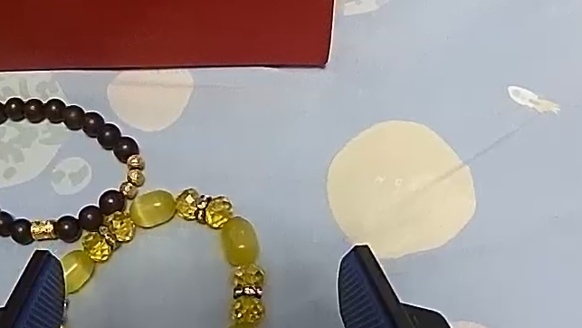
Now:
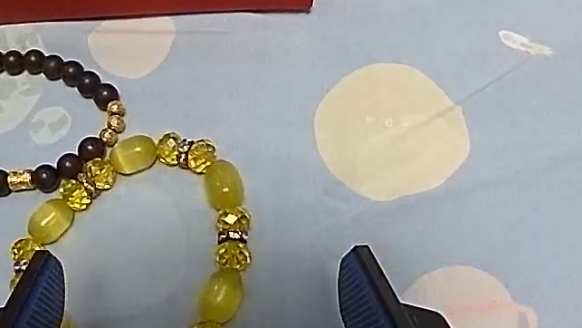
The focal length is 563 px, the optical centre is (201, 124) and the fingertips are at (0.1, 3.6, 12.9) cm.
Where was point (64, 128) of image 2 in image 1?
[85, 179]
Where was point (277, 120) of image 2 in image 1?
[291, 178]
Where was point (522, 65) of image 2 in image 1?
[530, 123]
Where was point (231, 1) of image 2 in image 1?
[248, 55]
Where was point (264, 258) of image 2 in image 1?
[277, 313]
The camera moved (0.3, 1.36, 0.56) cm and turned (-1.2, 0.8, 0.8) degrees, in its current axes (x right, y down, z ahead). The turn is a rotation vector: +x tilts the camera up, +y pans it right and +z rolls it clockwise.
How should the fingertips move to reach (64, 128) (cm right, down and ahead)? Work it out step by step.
Same point in image 1: (85, 179)
Lens distortion: small
Without the rotation = (85, 179) rotated by (1.2, -0.8, -0.8) degrees = (78, 169)
Disparity in y = 169 − 128 = 41 px
Pixels from centre = 169 − 124 = 45 px
Depth = (focal length × move down − pixels from centre × move ahead) ÷ disparity = (563 × 1.36 − 45 × 0.56) ÷ 41 = (765.68 − 25.2) ÷ 41 = 740.48 ÷ 41 = 18.1 cm
Right of the camera = (x − centre x) × depth ÷ focal length = (64 − 201) × 18.1 ÷ 563 = -4.4 cm
Down from the camera = (y − centre y) × depth ÷ focal length = (128 − 124) × 18.1 ÷ 563 = 0.1 cm
Offset = (right, down, depth) − fingertips = (-4.4, 0.1, 18.1) − (0.1, 3.6, 12.9) = (-4.5, -3.5, 5.2) cm
Would closing now pinch that exact spot? no
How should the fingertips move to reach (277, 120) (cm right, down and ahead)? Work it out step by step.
Same point in image 1: (291, 178)
Lens distortion: small
Without the rotation = (291, 178) rotated by (1.2, -0.8, -0.8) degrees = (283, 165)
Disparity in y = 165 − 120 = 45 px
Pixels from centre = 165 − 124 = 41 px
Depth = (focal length × move down − pixels from centre × move ahead) ÷ disparity = (563 × 1.36 − 41 × 0.56) ÷ 45 = (765.68 − 22.96) ÷ 45 = 742.72 ÷ 45 = 16.5 cm
Right of the camera = (x − centre x) × depth ÷ focal length = (277 − 201) × 16.5 ÷ 563 = 2.2 cm
Down from the camera = (y − centre y) × depth ÷ focal length = (120 − 124) × 16.5 ÷ 563 = -0.1 cm
Offset = (right, down, depth) − fingertips = (2.2, -0.1, 16.5) − (0.1, 3.6, 12.9) = (2.1, -3.7, 3.6) cm
Would closing now pinch that exact spot? no
